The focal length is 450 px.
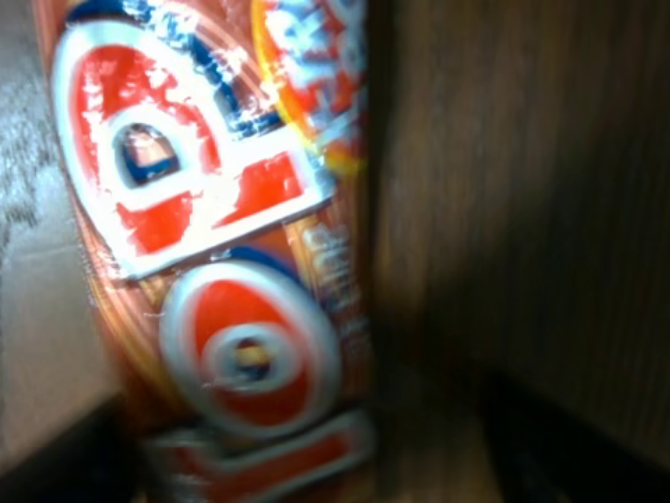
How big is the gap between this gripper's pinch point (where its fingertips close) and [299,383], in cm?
3.1

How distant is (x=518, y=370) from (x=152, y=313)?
0.245 feet

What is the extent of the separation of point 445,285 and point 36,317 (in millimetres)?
81

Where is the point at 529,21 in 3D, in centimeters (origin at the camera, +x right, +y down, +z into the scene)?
(3.0, -3.6, 7.3)

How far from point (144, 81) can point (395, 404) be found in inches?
3.10

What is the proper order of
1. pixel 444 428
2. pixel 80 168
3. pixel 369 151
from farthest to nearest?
1. pixel 444 428
2. pixel 369 151
3. pixel 80 168

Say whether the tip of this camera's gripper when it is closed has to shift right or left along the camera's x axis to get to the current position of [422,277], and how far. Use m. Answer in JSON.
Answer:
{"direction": "right", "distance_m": 0.024}

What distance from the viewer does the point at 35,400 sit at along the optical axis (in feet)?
0.303

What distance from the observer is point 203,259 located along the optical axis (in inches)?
2.40

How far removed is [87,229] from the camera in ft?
0.199

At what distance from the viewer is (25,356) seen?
88 mm

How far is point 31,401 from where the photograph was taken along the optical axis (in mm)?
92

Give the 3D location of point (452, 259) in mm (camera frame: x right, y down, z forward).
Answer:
(22, 1, 87)

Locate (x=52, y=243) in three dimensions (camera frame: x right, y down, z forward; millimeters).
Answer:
(-53, -1, 80)

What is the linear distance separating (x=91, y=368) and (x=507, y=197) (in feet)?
0.291

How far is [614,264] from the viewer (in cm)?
9.0

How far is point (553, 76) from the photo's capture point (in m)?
0.076

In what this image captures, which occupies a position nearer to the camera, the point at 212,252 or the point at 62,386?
the point at 212,252

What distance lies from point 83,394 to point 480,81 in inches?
3.87

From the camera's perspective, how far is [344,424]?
0.238 ft

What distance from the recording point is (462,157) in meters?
0.080

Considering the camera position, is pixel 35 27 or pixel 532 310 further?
pixel 532 310

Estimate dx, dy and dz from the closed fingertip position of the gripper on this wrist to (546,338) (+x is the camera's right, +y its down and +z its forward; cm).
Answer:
(5.0, -1.7, 0.1)

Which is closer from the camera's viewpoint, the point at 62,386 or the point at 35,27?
the point at 35,27

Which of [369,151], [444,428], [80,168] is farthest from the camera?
[444,428]
